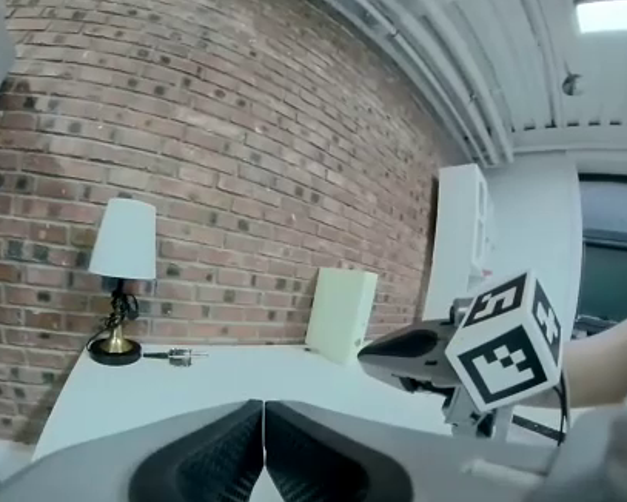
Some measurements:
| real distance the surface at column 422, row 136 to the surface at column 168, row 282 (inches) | 73.1 |
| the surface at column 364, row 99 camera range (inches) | 46.6 |
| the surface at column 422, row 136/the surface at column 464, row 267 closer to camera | surface at column 464, row 267 |
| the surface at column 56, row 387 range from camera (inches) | 12.9 |
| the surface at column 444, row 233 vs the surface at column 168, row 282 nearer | surface at column 168, row 282 |
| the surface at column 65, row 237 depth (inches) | 15.6 |
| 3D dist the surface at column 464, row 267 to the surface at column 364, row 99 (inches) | 44.4 |
